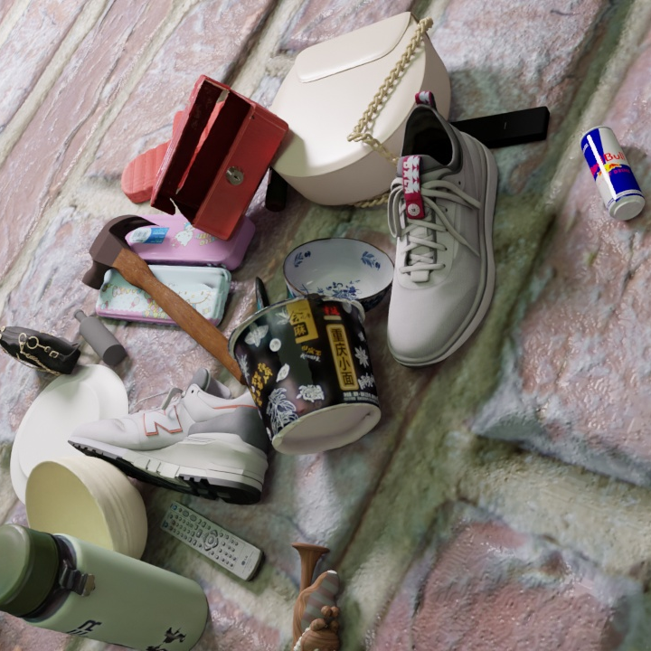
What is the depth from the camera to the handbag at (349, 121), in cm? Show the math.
Edges: (366, 25), (366, 207)
Physical size parallel to the image plane ≈ 20.3 cm
Size in the image = 207 − 25 = 182 px
Focal length ≈ 830 px
Depth = focal length × physical size ÷ size in the image = 830 × 20.3 ÷ 182 = 92.6 cm
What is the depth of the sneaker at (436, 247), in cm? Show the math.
Edges: (430, 91), (425, 365)
Physical size parallel to the image plane ≈ 26.0 cm
Size in the image = √((430 − 425)² + (365 − 91)²) = 274 px
Depth = focal length × physical size ÷ size in the image = 830 × 26.0 ÷ 274 = 78.8 cm
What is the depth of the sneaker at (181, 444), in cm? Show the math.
Edges: (71, 434), (264, 482)
Physical size parallel to the image plane ≈ 20.9 cm
Size in the image = √((264 − 71)² + (482 − 434)²) = 199 px
Depth = focal length × physical size ÷ size in the image = 830 × 20.9 ÷ 199 = 87.2 cm
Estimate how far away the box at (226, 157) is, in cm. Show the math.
Edges: (250, 100), (188, 222)
Physical size parallel to the image plane ≈ 15.7 cm
Size in the image = √((250 − 188)² + (222 − 100)²) = 137 px
Depth = focal length × physical size ÷ size in the image = 830 × 15.7 ÷ 137 = 95.1 cm
